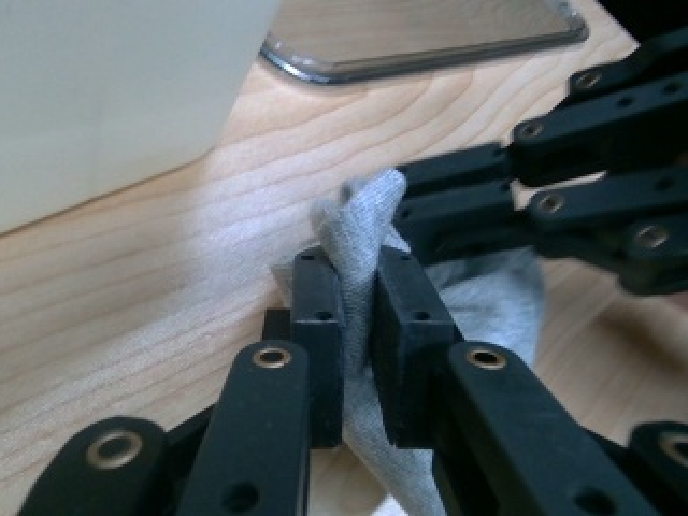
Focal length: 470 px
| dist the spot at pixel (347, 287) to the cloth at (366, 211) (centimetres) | 2.3 |
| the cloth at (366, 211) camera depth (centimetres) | 12.3 |
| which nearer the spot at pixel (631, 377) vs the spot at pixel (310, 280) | spot at pixel (310, 280) |
